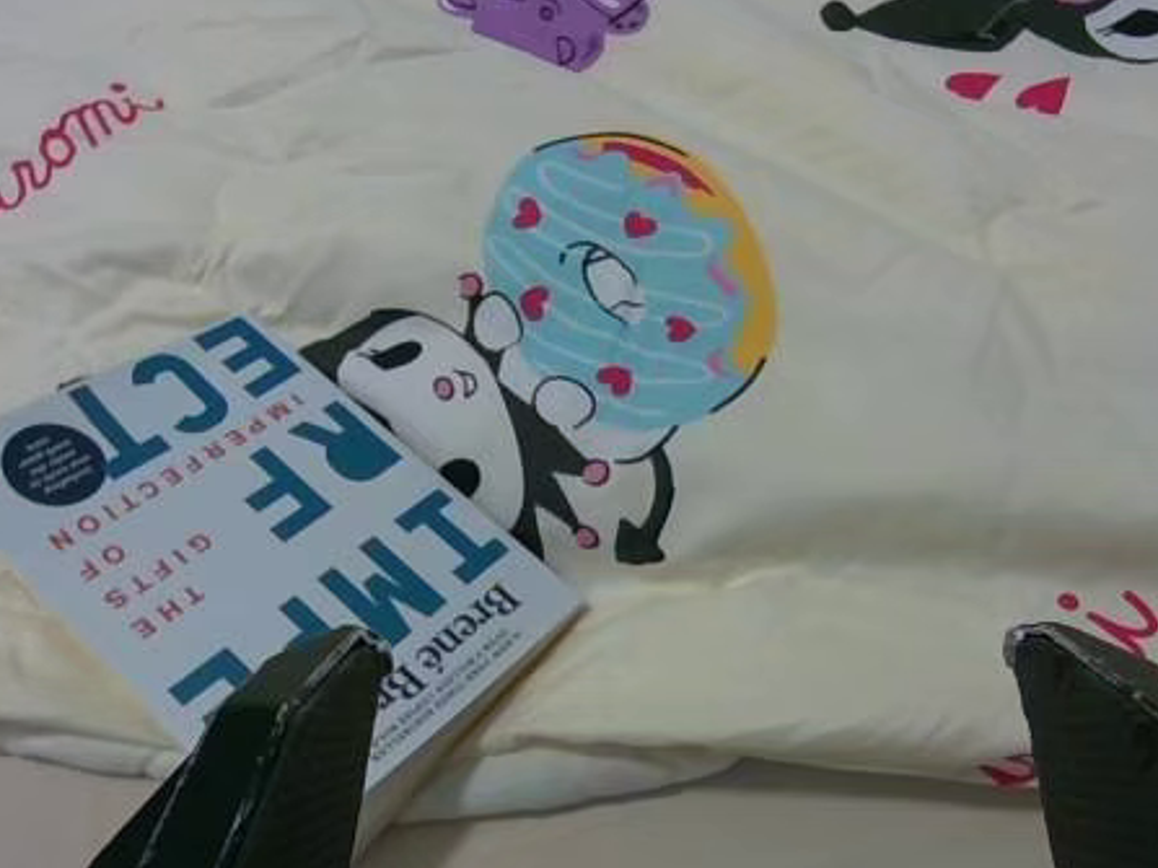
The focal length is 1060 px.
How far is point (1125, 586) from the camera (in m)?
0.356
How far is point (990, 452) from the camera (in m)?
0.365
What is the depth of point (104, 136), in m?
0.471
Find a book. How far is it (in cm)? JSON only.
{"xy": [200, 503], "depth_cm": 38.6}
